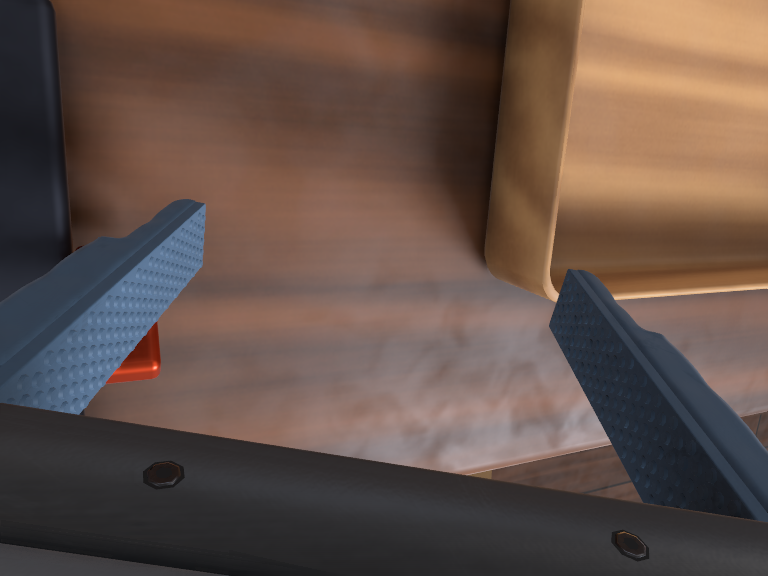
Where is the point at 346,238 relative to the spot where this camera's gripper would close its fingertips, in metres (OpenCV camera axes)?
(-0.017, -0.015, 0.051)

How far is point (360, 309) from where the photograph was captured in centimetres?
27.1

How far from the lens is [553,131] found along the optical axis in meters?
0.237

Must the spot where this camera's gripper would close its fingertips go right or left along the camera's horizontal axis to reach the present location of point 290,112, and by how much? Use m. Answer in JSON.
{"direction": "left", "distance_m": 0.038}

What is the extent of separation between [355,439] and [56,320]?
0.193m

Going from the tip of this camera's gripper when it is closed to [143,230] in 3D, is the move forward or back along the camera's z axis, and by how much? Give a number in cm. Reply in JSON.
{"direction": "back", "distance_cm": 4.3}

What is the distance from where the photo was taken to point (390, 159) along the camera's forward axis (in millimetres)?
259

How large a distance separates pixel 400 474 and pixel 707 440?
0.078 metres

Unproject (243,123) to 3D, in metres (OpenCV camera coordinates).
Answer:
(-0.056, -0.065, 0.229)

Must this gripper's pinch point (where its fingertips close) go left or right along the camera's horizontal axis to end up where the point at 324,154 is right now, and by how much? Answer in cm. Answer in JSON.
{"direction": "left", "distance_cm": 2.5}

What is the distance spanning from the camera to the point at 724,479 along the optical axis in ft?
0.358

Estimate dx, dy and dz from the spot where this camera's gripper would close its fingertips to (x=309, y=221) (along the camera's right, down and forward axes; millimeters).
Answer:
(-32, -21, 42)

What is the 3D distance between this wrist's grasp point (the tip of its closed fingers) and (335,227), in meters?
0.056

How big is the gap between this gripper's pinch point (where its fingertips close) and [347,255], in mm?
57

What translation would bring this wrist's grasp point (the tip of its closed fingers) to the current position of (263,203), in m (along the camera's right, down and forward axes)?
(-0.050, -0.028, 0.032)

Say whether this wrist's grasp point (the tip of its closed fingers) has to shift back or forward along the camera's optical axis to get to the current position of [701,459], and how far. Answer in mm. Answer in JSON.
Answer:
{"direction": "back", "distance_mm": 92}

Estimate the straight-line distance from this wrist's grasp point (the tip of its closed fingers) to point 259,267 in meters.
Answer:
0.066

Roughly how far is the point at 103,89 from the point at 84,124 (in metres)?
0.014

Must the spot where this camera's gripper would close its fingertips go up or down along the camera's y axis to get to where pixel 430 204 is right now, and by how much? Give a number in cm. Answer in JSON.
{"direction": "up", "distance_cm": 3.2}

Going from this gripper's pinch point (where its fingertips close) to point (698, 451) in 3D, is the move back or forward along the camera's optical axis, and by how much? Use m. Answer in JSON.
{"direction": "back", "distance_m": 0.090}
